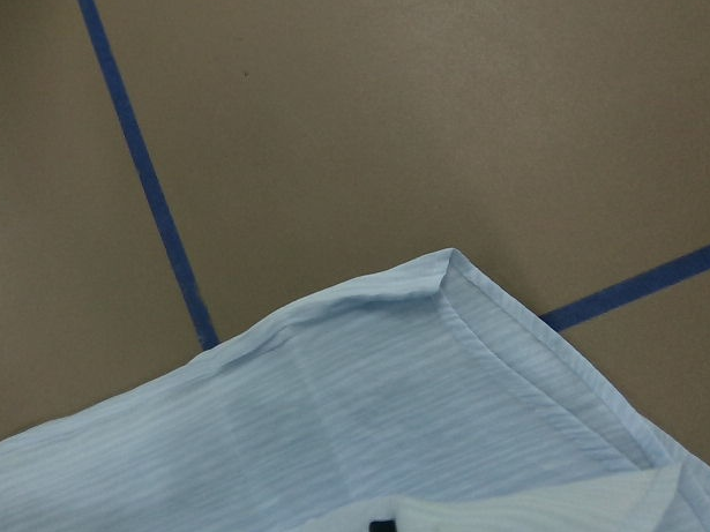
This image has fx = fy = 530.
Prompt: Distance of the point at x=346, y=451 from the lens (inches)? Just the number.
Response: 10.0

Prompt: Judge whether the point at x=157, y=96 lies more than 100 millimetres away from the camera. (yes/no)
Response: yes

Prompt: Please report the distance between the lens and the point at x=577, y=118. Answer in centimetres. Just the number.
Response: 25.4

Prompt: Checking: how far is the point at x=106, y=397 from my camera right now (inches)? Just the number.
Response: 11.2

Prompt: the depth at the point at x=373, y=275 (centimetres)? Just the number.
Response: 25.9

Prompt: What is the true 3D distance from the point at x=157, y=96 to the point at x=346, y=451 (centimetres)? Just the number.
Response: 22.0

